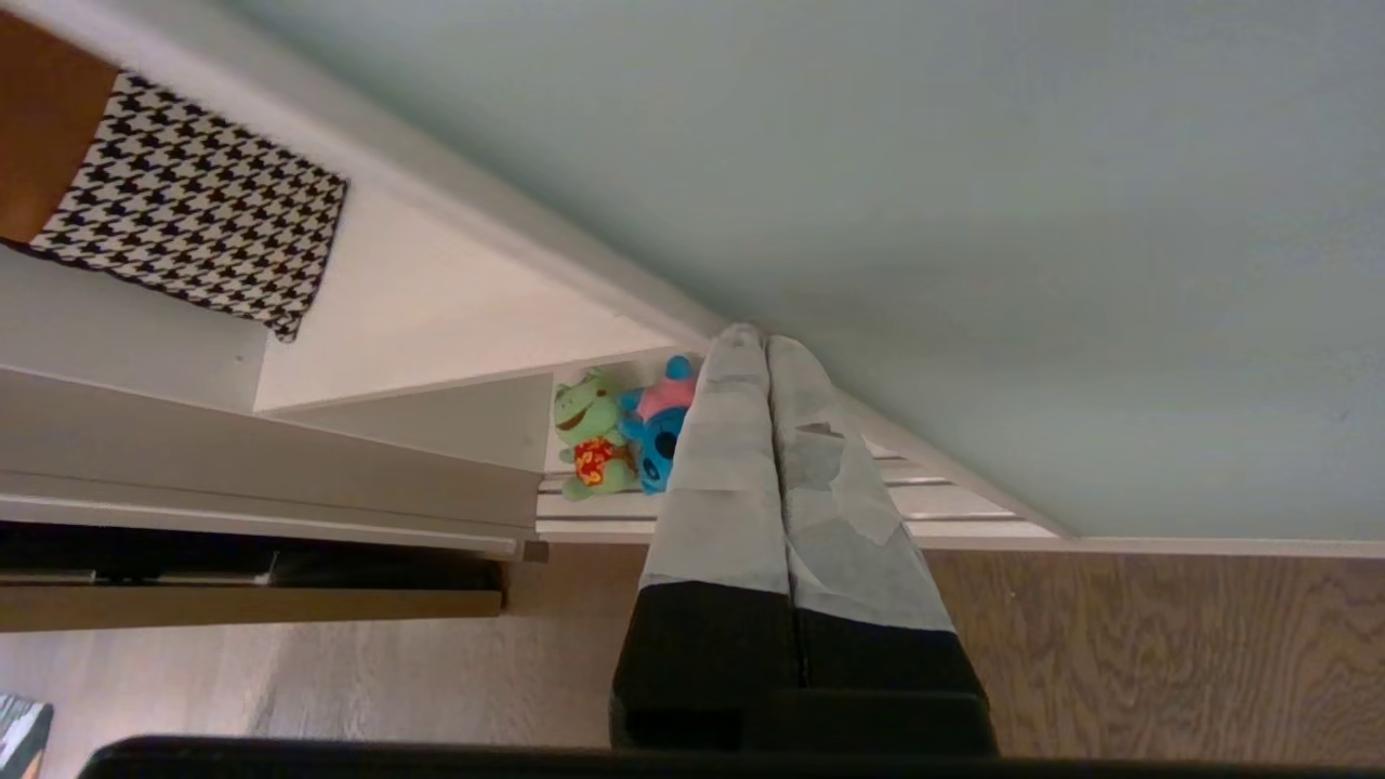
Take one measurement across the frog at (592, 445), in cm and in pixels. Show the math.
Physical size: about 16.7 cm
Opposite edges: (579, 382), (602, 494)
Size in the image = sqrt((602 - 579)^2 + (494 - 382)^2) = 114 px
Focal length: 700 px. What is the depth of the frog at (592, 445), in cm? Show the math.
Depth = focal length * physical size / size in the image = 700 * 16.7 / 114 = 102.5 cm
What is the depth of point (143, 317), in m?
0.695
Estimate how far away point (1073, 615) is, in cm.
78.0
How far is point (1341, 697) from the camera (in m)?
0.676
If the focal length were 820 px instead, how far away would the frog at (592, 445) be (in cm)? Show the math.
Depth = focal length * physical size / size in the image = 820 * 16.7 / 114 = 120.1 cm
